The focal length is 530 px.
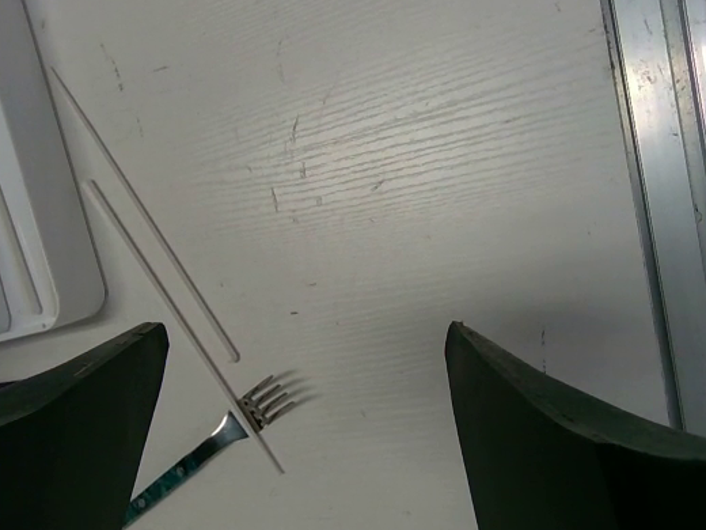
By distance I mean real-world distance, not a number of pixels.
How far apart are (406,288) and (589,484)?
0.762 ft

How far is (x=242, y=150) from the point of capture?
321 mm

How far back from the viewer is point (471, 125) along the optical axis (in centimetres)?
28.4

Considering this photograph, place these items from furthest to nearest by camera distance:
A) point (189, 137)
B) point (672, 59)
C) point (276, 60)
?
point (189, 137) > point (276, 60) > point (672, 59)

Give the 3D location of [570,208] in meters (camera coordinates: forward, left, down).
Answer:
(0.276, -0.111, -0.029)

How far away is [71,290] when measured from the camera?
0.330m

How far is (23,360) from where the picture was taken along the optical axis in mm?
390

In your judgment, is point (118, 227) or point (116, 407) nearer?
point (116, 407)

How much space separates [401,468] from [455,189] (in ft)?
0.548

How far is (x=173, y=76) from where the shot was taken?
0.327 meters

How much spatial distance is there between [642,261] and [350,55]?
0.613 ft

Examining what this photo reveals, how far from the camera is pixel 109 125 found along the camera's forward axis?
344 millimetres

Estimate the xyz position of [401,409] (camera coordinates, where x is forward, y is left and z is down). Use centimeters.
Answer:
(31.3, -2.8, 8.5)

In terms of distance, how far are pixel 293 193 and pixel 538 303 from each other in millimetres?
150

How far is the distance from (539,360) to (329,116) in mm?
178

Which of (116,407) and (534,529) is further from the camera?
(116,407)

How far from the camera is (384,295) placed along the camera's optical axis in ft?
1.008

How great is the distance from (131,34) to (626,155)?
11.69 inches

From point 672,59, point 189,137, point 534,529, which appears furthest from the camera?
point 189,137

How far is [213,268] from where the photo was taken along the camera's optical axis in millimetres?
336

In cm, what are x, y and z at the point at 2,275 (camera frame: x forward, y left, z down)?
(38.0, 26.1, 0.7)

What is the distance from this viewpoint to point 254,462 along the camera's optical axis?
345 mm

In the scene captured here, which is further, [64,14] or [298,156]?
[64,14]
